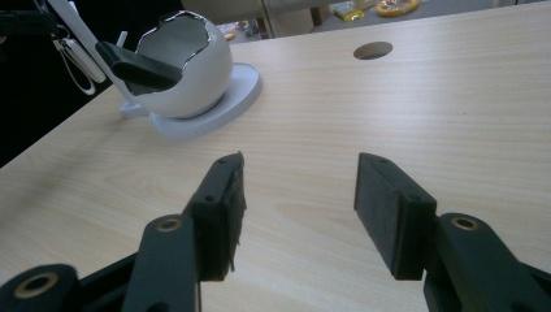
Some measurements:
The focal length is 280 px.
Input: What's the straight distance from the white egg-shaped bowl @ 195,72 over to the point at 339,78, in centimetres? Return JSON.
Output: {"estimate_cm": 17.1}
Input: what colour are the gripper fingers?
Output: black
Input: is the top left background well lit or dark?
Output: mostly dark
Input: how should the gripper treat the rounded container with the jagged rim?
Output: Grip it gently around its smooth outer side and keep it upright so the contents don't fall out.
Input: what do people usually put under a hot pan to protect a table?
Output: a trivet or heat mat
